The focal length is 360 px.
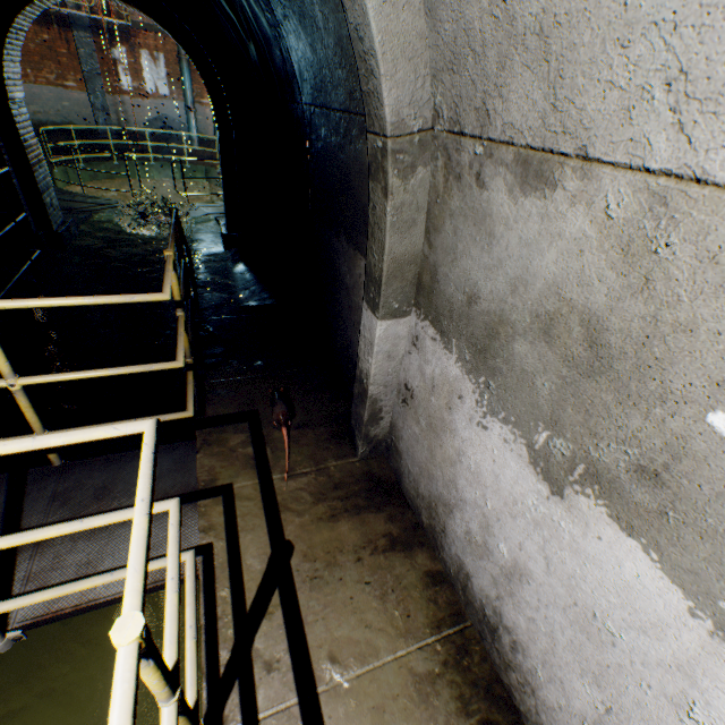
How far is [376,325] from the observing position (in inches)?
86.8

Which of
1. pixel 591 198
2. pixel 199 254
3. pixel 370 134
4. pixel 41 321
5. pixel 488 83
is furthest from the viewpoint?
pixel 199 254

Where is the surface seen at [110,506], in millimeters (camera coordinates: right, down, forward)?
(-1636, 938, 2354)

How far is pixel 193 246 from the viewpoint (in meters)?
8.92

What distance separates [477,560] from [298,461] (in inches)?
56.8

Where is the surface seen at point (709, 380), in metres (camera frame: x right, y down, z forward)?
(0.82, 0.04, 0.86)

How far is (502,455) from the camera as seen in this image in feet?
5.34

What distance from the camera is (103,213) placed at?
31.3ft

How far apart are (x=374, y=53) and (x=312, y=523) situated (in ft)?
8.27

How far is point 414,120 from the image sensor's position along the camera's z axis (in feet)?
5.24

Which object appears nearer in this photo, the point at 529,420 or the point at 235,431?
the point at 529,420

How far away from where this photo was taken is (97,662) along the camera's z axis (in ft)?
8.09

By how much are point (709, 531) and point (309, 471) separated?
226 centimetres

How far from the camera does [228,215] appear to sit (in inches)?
317

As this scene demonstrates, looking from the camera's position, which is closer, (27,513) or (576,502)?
(576,502)

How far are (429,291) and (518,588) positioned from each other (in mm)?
1494

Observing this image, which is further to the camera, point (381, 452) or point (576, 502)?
point (381, 452)

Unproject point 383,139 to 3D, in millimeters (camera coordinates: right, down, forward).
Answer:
(95, -1012, 1647)

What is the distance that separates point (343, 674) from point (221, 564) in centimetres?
89

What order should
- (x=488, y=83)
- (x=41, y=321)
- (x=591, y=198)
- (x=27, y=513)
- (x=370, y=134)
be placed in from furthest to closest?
(x=41, y=321), (x=27, y=513), (x=370, y=134), (x=488, y=83), (x=591, y=198)

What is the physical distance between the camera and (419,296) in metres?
2.10

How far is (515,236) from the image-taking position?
4.37 feet

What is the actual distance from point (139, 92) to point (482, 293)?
22.8 meters
